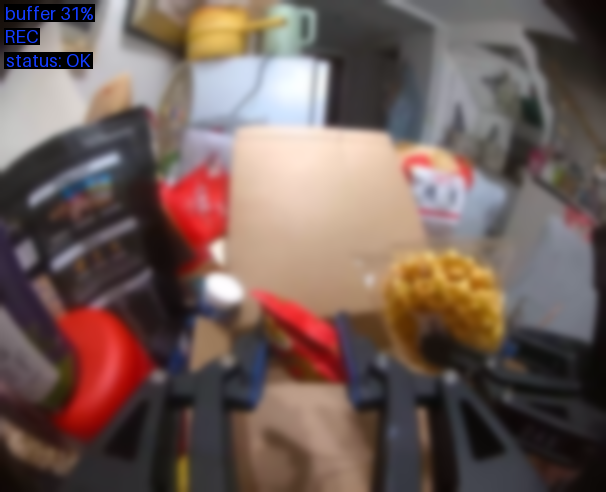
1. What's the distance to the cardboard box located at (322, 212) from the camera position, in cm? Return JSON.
{"estimate_cm": 24.5}
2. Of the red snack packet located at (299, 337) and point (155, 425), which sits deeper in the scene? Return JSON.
{"estimate": "red snack packet located at (299, 337)"}
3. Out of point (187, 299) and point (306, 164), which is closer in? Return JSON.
{"estimate": "point (187, 299)"}
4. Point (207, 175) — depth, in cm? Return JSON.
{"estimate_cm": 32.9}
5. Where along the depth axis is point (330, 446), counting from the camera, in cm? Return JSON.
{"estimate_cm": 17.6}
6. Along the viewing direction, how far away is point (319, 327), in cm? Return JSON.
{"estimate_cm": 9.8}
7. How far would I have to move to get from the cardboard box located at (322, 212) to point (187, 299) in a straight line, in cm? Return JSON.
{"estimate_cm": 17.2}
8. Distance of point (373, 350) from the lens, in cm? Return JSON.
{"estimate_cm": 8.6}
